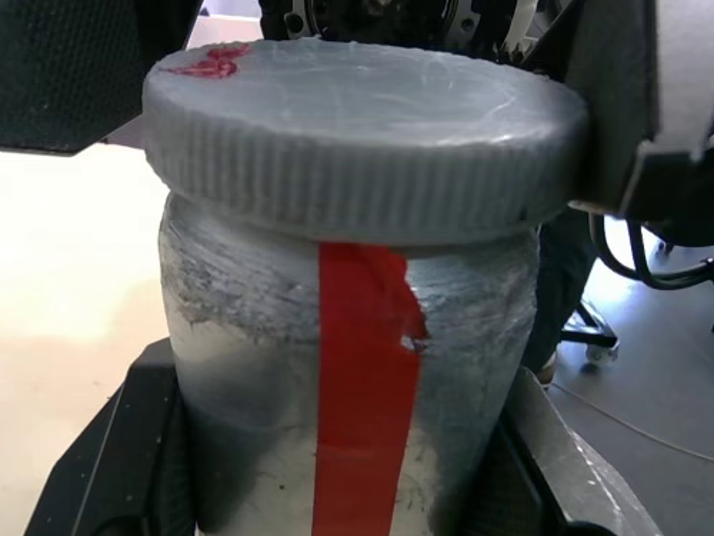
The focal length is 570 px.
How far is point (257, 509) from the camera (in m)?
0.07
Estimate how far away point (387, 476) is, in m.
0.06
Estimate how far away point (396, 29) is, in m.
0.13
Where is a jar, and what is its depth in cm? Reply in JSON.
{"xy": [339, 469], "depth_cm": 6.3}
